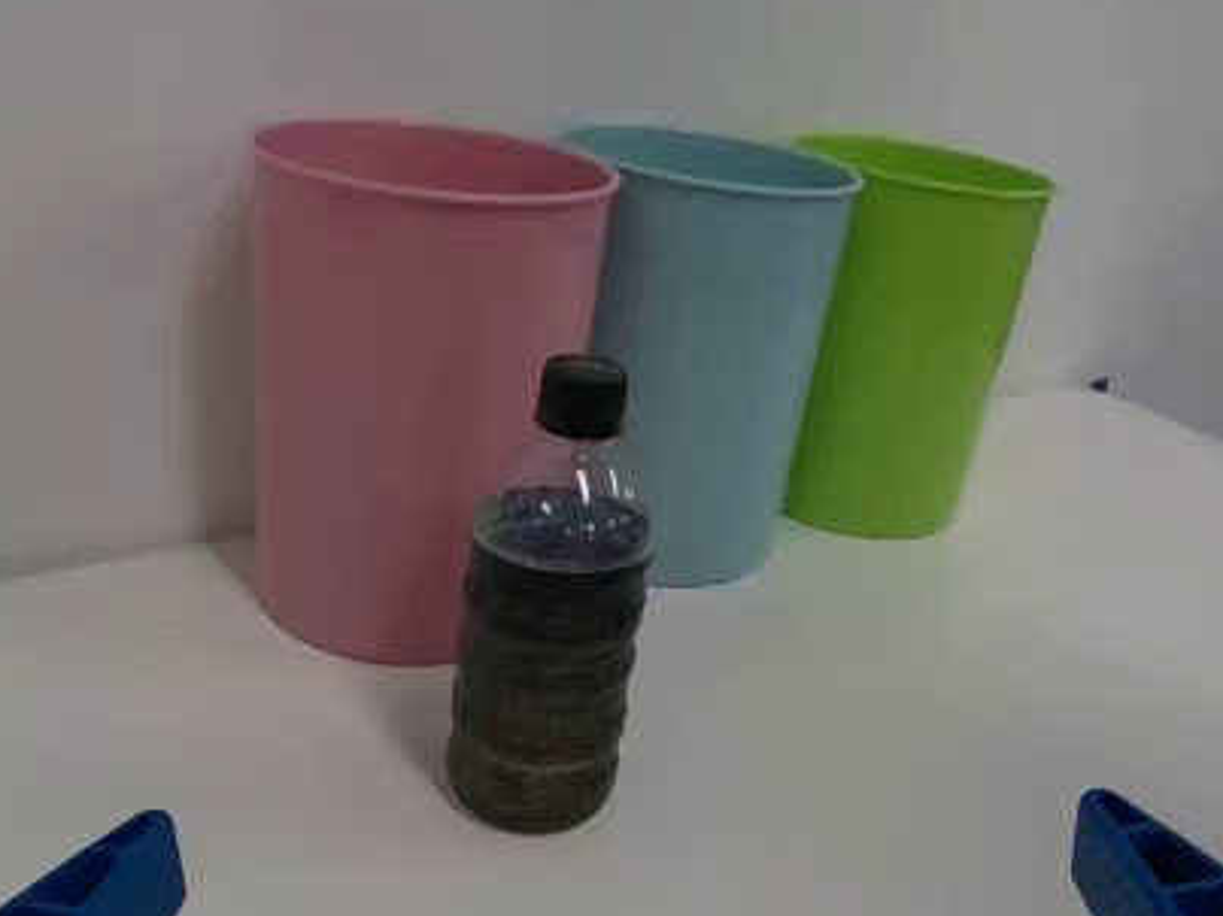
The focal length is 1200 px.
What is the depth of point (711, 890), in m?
0.444
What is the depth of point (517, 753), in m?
0.445
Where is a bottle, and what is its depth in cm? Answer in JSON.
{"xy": [550, 620], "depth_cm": 42.0}
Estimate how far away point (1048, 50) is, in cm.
86.4
